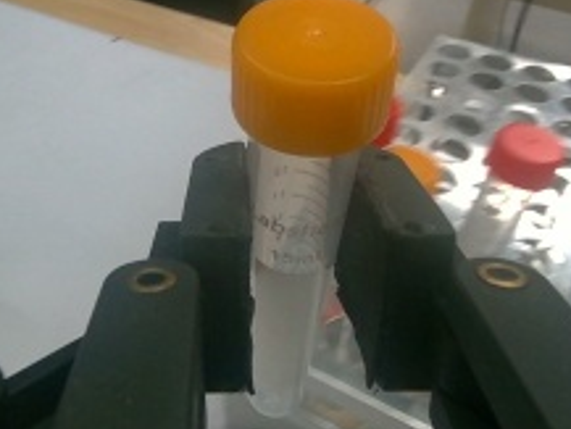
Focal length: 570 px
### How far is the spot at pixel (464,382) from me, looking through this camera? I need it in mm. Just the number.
74

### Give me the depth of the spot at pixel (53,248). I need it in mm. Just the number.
304

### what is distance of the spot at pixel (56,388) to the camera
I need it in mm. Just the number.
68

